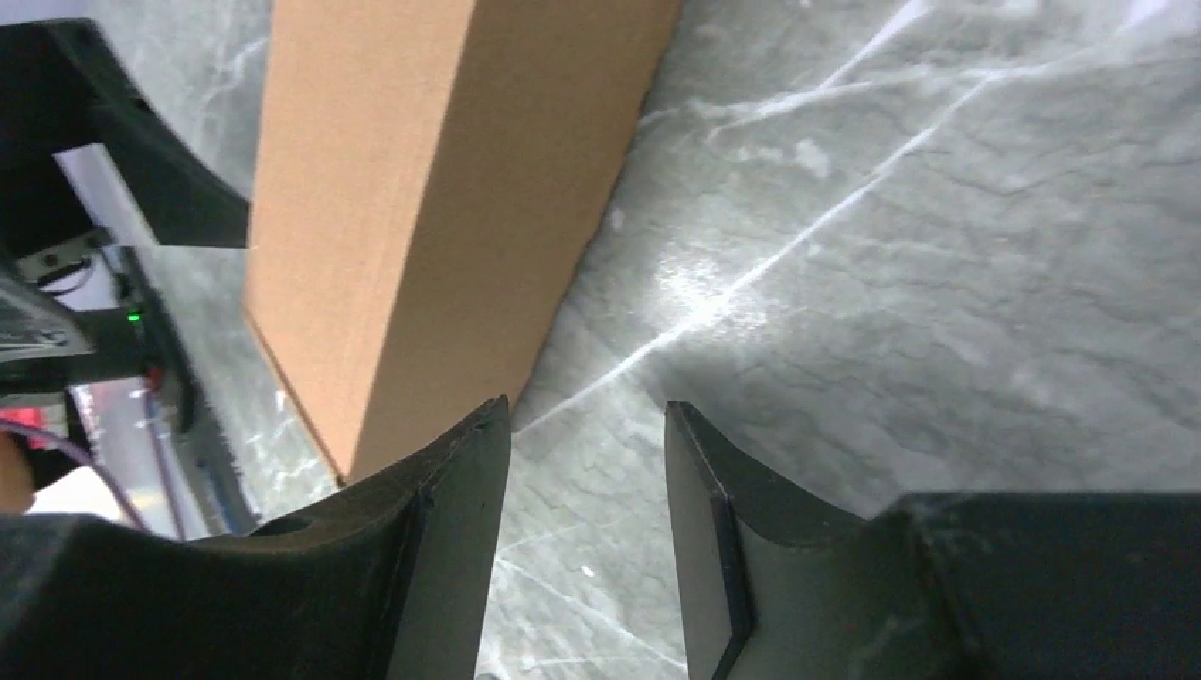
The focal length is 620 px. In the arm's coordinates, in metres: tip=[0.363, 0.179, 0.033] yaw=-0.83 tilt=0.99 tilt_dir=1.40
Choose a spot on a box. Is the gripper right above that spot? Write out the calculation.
Box: at (452, 106)
Where the gripper would land: (645, 398)
Error right in the image ≈ -0.009 m
Error up in the image ≈ 0.068 m
Image right, in the arm's axes = (cos(yaw), sin(yaw)) = (cos(-0.83), sin(-0.83)) = (0.675, -0.738)
Image up, in the arm's axes = (-sin(yaw), cos(yaw)) = (0.738, 0.675)
Move = error right · image right + error up · image up = -0.009 · (0.675, -0.738) + 0.068 · (0.738, 0.675) = (0.044, 0.053) m
New position = tip + move = (0.363, 0.179) + (0.044, 0.053) = (0.407, 0.232) m
Distance to move = √(0.044² + 0.053²) = 0.069 m
Lined up (within 0.02 m)? 0.069 ≥ 0.02, so no
